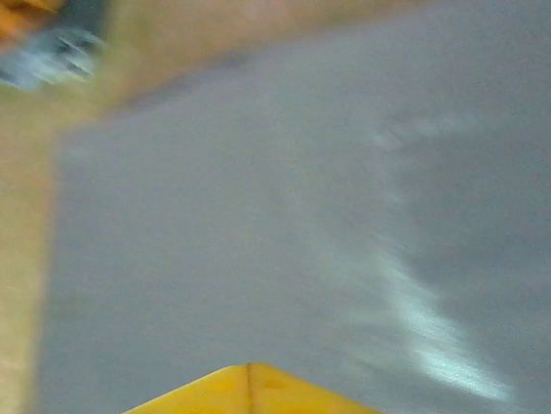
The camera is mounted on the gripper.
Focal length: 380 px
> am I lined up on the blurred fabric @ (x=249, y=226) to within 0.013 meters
no
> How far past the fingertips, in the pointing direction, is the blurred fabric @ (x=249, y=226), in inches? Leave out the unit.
6.8
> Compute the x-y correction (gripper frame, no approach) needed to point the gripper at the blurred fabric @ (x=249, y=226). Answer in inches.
right 0.1, down 1.3
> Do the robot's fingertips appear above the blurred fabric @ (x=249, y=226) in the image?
no
